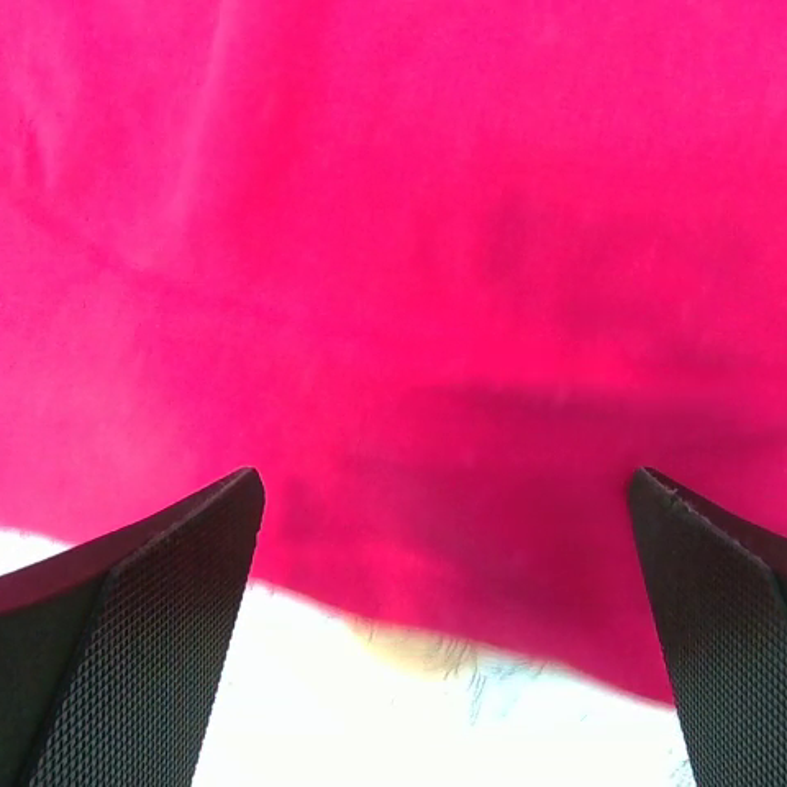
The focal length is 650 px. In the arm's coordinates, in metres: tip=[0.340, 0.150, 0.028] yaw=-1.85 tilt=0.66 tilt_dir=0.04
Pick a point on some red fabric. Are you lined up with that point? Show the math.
Red fabric: at (446, 263)
Where the gripper would land if it went straight down: (459, 460)
Error right in the image ≈ -0.003 m
Error up in the image ≈ 0.049 m
Image right, in the arm's axes = (cos(yaw), sin(yaw)) = (cos(-1.85), sin(-1.85)) = (-0.276, -0.961)
Image up, in the arm's axes = (-sin(yaw), cos(yaw)) = (0.961, -0.276)
Move = error right · image right + error up · image up = -0.003 · (-0.276, -0.961) + 0.049 · (0.961, -0.276) = (0.048, -0.011) m
New position = tip + move = (0.340, 0.150) + (0.048, -0.011) = (0.388, 0.139) m
Length of the move = √(0.048² + (-0.011)²) = 0.049 m
Lined up (within 0.02 m)? 0.049 ≥ 0.02, so no
